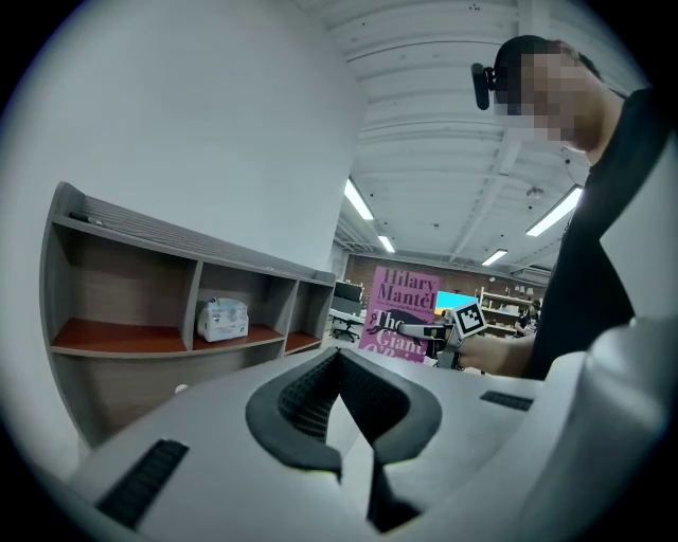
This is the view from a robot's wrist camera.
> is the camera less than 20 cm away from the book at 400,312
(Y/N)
N.
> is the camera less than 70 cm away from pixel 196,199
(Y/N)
Y.
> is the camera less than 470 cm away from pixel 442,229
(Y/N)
Y.
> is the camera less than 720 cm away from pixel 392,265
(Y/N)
Y.
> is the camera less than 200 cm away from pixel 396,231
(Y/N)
N.
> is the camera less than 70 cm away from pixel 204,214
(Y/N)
Y.
